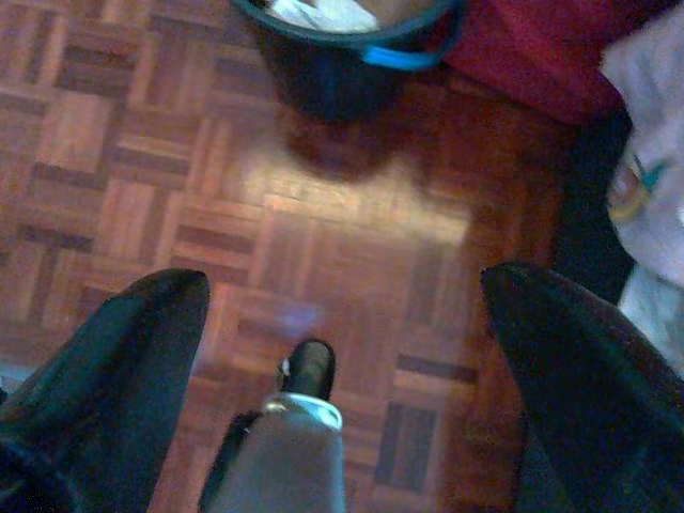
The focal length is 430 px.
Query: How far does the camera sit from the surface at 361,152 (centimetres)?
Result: 67.1 centimetres.
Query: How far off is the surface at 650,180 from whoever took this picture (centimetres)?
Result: 36.0 centimetres.
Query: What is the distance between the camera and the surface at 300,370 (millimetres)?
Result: 583 millimetres.
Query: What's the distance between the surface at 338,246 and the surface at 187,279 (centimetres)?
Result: 57.5 centimetres.
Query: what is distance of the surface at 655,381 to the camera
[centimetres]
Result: 6.1 centimetres.
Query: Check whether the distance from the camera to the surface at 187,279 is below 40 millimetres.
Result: No.
